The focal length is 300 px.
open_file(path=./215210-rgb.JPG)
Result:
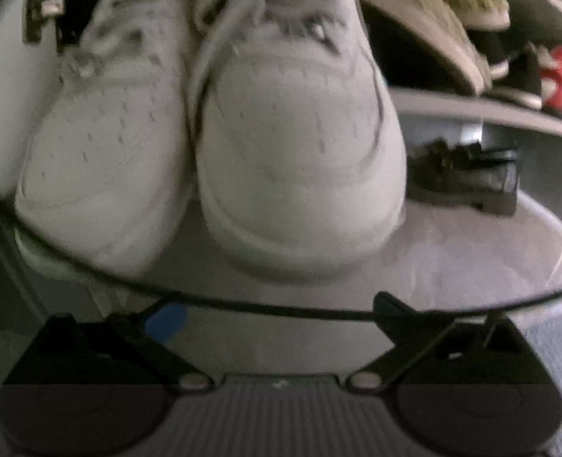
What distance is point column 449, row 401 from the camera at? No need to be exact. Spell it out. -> Five centimetres
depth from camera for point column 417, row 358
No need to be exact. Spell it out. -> Seven centimetres
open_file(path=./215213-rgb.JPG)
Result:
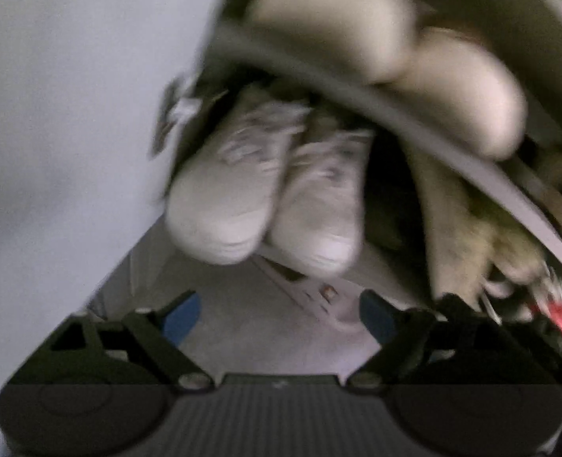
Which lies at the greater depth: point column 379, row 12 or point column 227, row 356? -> Point column 227, row 356
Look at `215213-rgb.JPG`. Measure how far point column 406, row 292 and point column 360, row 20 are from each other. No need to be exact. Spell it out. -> Thirty-four centimetres
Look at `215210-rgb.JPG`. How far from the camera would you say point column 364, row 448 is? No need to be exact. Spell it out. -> Four centimetres
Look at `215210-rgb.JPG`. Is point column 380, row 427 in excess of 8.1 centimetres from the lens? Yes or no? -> No
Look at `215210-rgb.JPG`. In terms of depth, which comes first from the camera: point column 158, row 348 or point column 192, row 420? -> Point column 192, row 420
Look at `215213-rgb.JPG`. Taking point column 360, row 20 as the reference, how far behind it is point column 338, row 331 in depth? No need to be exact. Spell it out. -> Thirty-six centimetres
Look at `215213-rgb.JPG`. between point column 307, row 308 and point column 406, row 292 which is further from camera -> Point column 307, row 308
